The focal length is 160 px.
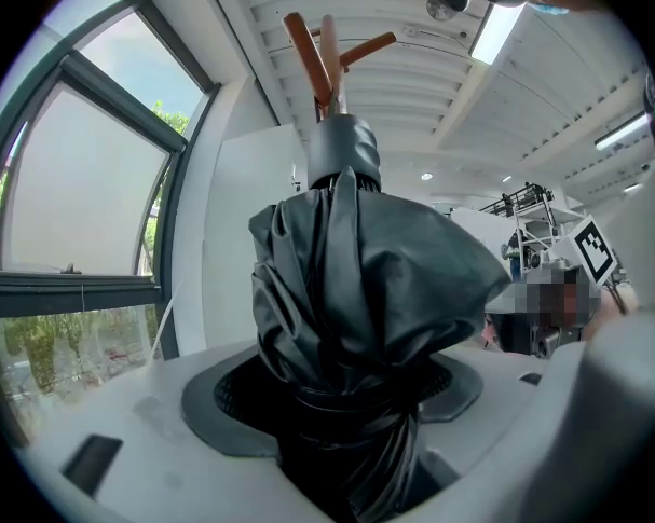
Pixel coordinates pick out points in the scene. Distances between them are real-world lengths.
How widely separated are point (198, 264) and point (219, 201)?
0.305 m

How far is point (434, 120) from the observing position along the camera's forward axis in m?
1.353

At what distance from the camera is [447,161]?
1.802 m

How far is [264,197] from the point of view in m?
0.607

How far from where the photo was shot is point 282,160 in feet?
2.002

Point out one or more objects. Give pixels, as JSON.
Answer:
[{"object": "umbrella", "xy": [351, 306]}]

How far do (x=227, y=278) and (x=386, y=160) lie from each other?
2404 millimetres

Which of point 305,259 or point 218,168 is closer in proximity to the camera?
point 305,259

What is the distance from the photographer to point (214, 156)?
0.662 meters

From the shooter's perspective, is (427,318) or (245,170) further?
(245,170)

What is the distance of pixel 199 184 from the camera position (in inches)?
26.10

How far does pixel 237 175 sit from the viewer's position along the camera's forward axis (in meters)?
0.638

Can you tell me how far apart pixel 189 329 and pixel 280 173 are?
840mm

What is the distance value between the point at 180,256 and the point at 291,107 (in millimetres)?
1819

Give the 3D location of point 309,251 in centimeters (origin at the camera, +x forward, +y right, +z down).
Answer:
(6.9, -0.8, -0.4)

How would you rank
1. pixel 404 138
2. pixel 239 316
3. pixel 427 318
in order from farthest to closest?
pixel 404 138 → pixel 239 316 → pixel 427 318

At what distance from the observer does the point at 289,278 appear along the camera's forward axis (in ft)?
0.224

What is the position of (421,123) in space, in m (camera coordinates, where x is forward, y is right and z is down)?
(1.453, 1.143, -1.695)
